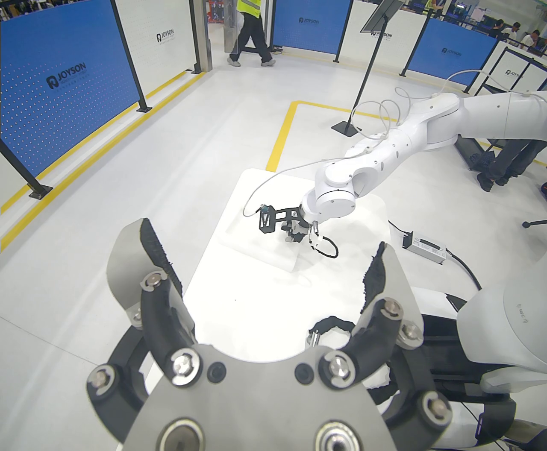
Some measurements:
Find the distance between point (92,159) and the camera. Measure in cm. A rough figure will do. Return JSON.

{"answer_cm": 183}

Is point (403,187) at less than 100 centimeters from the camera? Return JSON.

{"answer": false}

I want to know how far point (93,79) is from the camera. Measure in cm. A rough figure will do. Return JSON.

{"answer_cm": 173}

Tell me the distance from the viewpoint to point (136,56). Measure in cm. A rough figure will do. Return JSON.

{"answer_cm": 211}

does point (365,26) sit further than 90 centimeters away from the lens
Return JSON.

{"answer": true}

